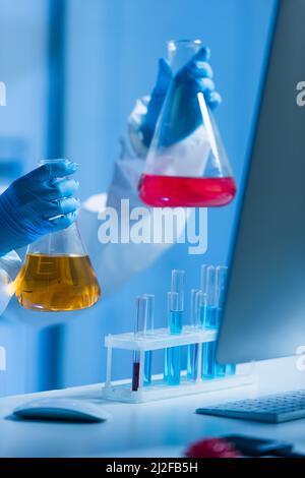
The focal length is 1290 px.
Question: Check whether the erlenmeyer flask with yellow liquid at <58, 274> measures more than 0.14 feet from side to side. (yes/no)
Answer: yes

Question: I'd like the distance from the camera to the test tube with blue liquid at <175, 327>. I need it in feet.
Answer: roughly 5.6 feet

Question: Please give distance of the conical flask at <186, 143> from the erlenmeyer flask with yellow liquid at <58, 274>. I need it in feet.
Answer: roughly 0.9 feet

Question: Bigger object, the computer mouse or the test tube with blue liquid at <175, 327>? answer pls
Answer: the test tube with blue liquid

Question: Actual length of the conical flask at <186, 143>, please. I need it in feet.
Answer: roughly 0.6 feet

